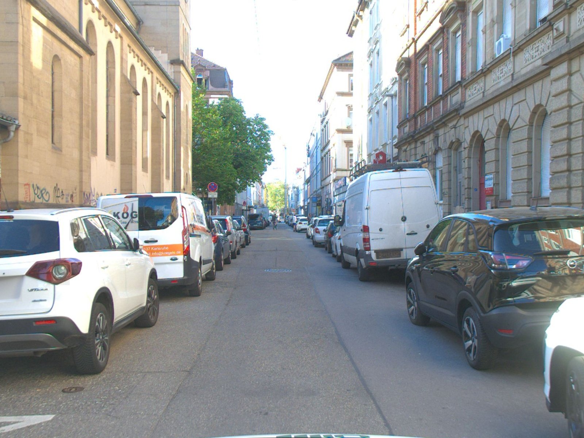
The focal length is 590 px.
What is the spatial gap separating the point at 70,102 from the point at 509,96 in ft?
40.3

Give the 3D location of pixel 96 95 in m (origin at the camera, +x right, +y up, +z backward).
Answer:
(-7.03, 4.25, -21.17)

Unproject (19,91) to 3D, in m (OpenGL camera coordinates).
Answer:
(-6.30, 2.82, -13.63)

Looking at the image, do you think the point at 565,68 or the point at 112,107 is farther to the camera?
the point at 112,107

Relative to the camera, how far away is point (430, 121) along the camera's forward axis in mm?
23138

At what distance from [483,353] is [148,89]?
26336mm

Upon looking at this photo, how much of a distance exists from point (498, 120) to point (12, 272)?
1387 centimetres

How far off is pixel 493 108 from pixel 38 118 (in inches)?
479

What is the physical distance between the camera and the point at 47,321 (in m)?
5.21

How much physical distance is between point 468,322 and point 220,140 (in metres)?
37.5

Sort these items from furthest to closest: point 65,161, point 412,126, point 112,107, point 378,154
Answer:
point 378,154 > point 412,126 > point 112,107 > point 65,161

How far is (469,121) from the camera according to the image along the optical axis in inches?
728

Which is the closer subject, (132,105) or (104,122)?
(104,122)

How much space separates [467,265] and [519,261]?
0.83 meters

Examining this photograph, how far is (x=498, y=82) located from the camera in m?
15.9

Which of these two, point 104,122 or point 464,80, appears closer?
point 464,80

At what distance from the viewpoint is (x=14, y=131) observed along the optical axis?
13412 millimetres

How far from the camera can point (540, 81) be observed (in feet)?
44.5

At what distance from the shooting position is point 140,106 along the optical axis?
27705mm

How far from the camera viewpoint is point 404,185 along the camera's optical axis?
1402 centimetres

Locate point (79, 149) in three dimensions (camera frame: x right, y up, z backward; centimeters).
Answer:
(-650, 203, -1797)

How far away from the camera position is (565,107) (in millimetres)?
11878

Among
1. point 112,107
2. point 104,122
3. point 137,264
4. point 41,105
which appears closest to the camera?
point 137,264
